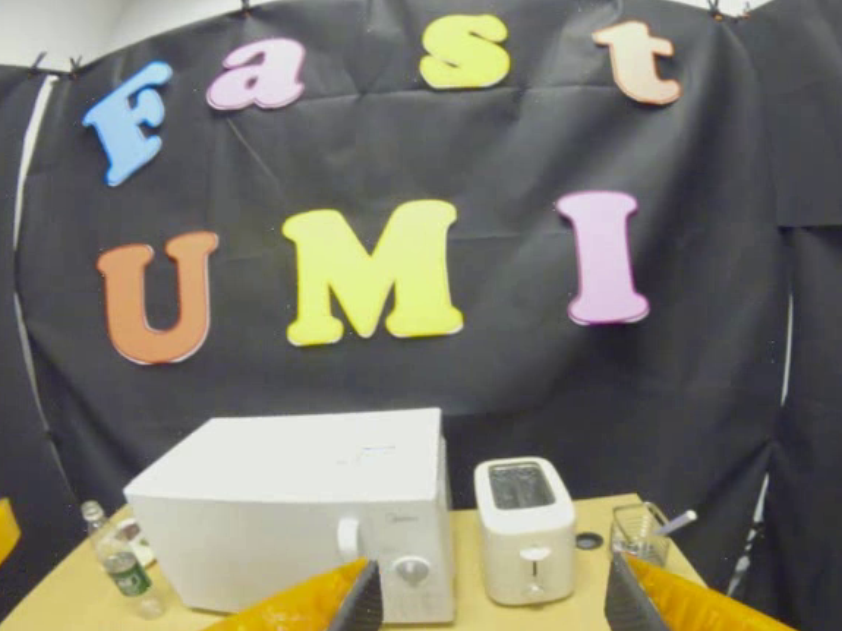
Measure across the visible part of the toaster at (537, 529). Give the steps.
Actual span ≈ 11.4 cm
Endpoints: (482, 536), (574, 526)
Span in pixels = √((574 − 482)² + (536 − 526)²) = 93 px
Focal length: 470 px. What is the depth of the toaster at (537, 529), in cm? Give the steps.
Distance = focal length × actual span ÷ span in pixels = 470 × 11.4 ÷ 93 = 57.6 cm
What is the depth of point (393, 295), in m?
0.90
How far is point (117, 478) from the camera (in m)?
0.81
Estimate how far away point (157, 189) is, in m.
0.75
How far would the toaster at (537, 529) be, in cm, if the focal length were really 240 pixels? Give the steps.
Distance = focal length × actual span ÷ span in pixels = 240 × 11.4 ÷ 93 = 29.4 cm
